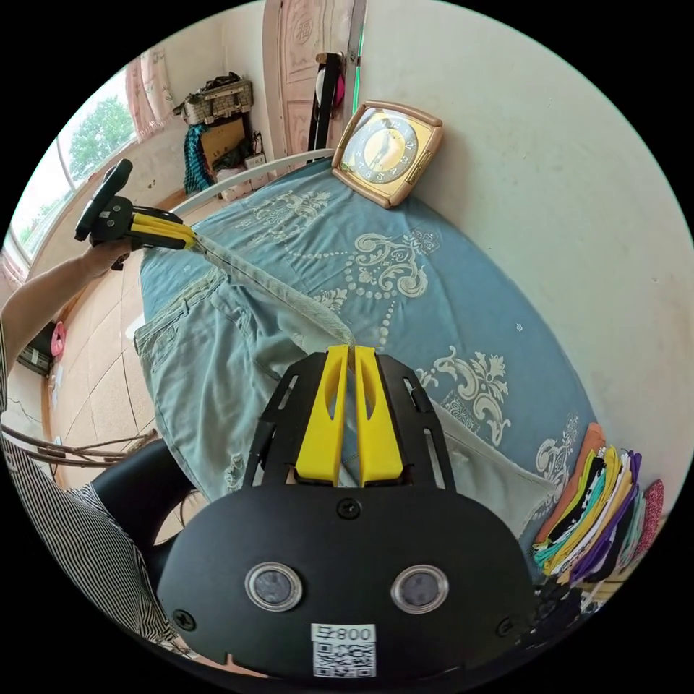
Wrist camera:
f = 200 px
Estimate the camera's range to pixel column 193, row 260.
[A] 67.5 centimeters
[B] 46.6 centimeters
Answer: [B]
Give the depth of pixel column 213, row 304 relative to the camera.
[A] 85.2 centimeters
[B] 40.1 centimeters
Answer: [B]
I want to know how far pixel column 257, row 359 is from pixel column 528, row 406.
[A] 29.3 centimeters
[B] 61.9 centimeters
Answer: [B]
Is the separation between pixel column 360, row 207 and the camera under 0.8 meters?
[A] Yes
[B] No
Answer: [A]
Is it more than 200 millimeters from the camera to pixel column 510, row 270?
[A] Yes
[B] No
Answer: [A]
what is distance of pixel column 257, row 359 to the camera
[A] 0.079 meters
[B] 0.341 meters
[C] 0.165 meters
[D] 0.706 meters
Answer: [B]
